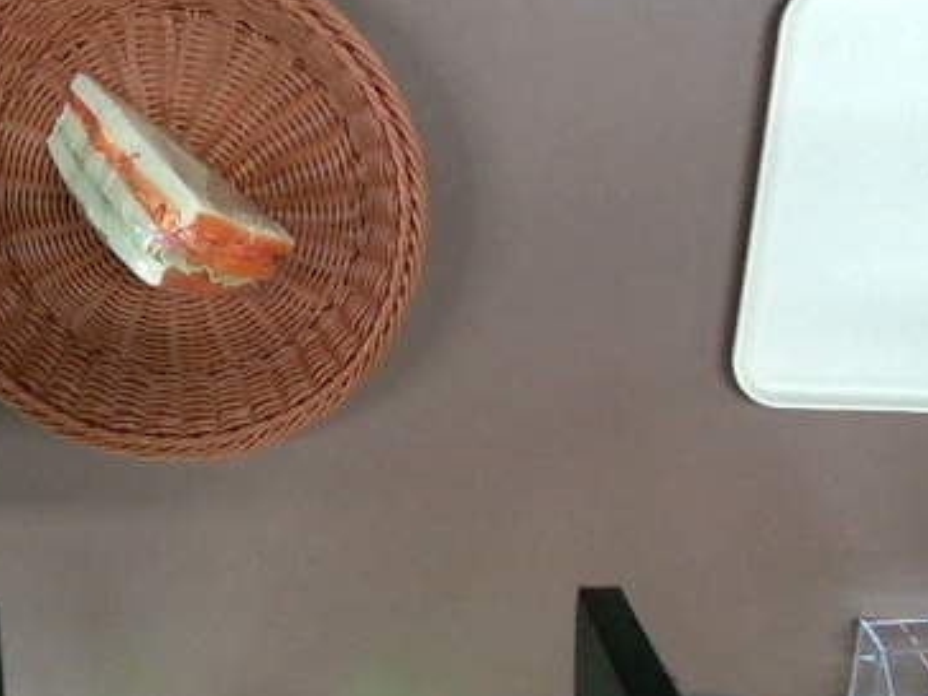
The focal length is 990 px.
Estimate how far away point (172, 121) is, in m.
0.572
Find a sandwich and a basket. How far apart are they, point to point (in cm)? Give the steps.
Sandwich: at (169, 215), depth ≈ 49.0 cm
Basket: at (202, 34), depth ≈ 55.5 cm
Gap in the image plane ≈ 10.6 cm
Depth gap = 55.5 - 49.0 = 6.5 cm
Straight-line distance = √(gap in the image plane² + depth gap²) = √(10.6² + 6.5²) = 12.4 cm
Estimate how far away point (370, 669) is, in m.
0.685
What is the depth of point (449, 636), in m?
0.678
